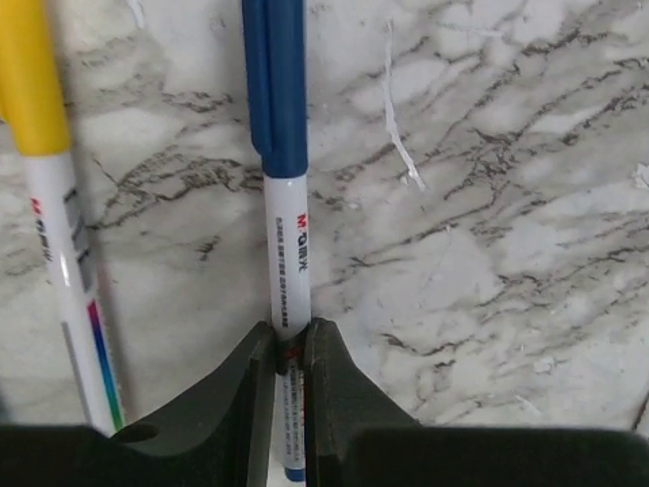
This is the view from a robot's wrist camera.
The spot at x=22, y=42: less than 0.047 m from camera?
No
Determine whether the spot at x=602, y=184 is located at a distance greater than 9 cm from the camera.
Yes
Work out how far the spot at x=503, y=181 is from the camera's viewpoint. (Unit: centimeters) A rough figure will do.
15
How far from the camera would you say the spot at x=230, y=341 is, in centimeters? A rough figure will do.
15
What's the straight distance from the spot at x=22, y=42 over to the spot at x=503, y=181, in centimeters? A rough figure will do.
12
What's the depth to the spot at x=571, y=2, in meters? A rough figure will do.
0.13
